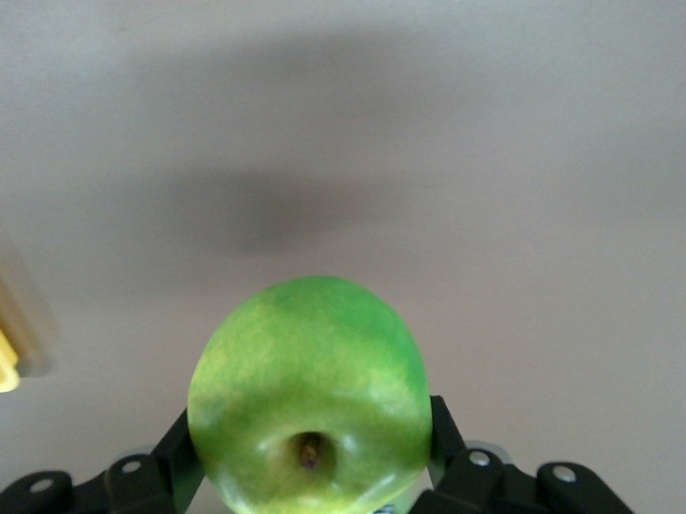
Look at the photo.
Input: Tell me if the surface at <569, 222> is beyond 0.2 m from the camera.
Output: yes
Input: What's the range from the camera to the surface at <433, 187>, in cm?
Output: about 37.5 cm
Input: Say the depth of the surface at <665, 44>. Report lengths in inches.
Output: about 12.0 in
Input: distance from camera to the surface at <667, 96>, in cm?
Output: about 32.0 cm
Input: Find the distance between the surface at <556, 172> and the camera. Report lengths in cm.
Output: about 35.8 cm
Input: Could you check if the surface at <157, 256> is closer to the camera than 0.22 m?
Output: no
